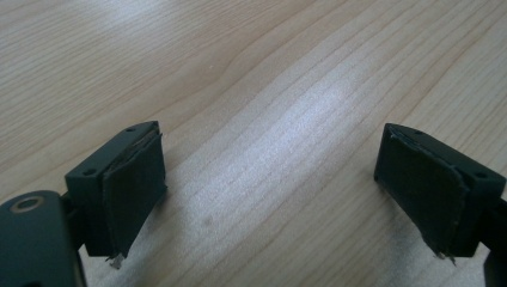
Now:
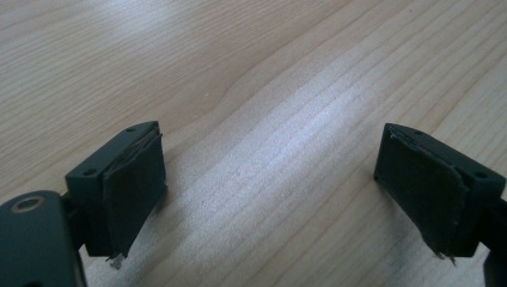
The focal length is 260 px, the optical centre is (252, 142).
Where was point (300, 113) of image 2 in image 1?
[299, 82]
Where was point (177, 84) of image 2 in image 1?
[182, 58]
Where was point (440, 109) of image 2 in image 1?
[430, 77]
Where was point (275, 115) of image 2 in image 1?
[275, 84]
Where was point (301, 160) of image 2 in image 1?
[301, 124]
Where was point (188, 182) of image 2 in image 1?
[195, 145]
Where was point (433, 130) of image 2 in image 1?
[423, 97]
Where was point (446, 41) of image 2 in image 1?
[435, 16]
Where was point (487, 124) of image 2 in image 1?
[473, 91]
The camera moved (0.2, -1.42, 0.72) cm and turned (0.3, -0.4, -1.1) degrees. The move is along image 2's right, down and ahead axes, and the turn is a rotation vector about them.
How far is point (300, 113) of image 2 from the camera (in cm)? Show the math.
Match in image 1: (299, 82)
Lens distortion: small
Corrected for the turn = (299, 82) rotated by (-0.3, 0.4, 1.1) degrees = (302, 84)
Disparity in y = 84 - 113 = -29 px
Pixels from centre = 84 - 142 = -58 px
Depth = (focal length * move down - pixels from centre * move ahead) / disparity = (260 * (-1.42) - (-58) * 0.72) / (-29) = (-369.2 - (-41.76)) / (-29) = -327.44 / (-29) = 11.3 cm
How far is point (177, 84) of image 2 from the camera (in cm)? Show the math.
Match in image 1: (182, 58)
Lens distortion: small
Corrected for the turn = (182, 58) rotated by (-0.3, 0.4, 1.1) degrees = (186, 58)
Disparity in y = 58 - 84 = -26 px
Pixels from centre = 58 - 142 = -84 px
Depth = (focal length * move down - pixels from centre * move ahead) / disparity = (260 * (-1.42) - (-84) * 0.72) / (-26) = (-369.2 - (-60.48)) / (-26) = -308.72 / (-26) = 11.9 cm
